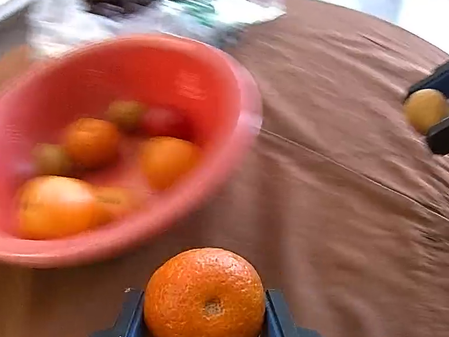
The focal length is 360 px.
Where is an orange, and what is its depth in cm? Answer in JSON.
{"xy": [203, 300], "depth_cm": 9.5}
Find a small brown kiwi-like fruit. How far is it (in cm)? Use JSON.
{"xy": [51, 161], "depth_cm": 23.3}
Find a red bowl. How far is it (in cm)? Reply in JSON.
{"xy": [155, 69], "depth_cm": 25.4}
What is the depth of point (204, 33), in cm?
28.5
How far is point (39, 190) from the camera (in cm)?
16.3
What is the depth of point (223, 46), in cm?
33.0
